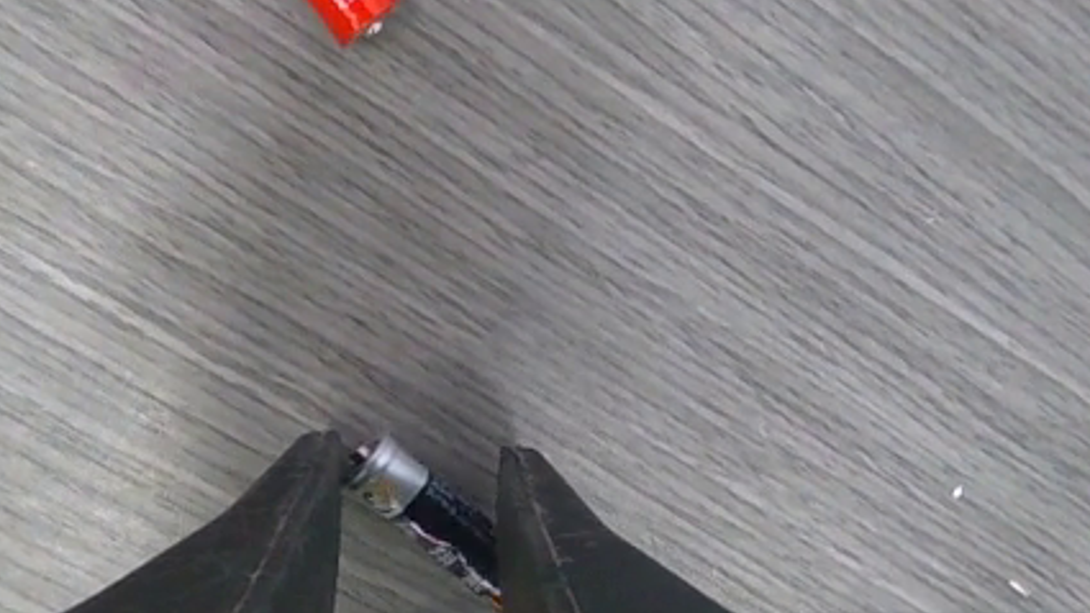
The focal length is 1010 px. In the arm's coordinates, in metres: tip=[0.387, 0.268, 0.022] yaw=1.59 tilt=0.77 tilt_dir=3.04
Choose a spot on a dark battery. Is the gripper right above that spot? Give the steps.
Dark battery: at (388, 480)
Going straight down, the gripper lands at: (416, 461)
Offset right in the picture ≈ -0.005 m
Offset up in the picture ≈ -0.002 m
Picture right, in the arm's axes = (cos(yaw), sin(yaw)) = (cos(1.59), sin(1.59)) = (-0.019, 1.000)
Picture up, in the arm's axes = (-sin(yaw), cos(yaw)) = (-1.000, -0.019)
Move = offset right × picture right + offset up × picture up = -0.005 × (-0.019, 1.000) + (-0.002) × (-1.000, -0.019) = (0.002, -0.005) m
Target = tip + move = (0.387, 0.268) + (0.002, -0.005) = (0.389, 0.263) m
Distance to move = √(0.002² + (-0.005)²) = 0.005 m
Lined up (within 0.02 m)? 0.005 < 0.02, so yes
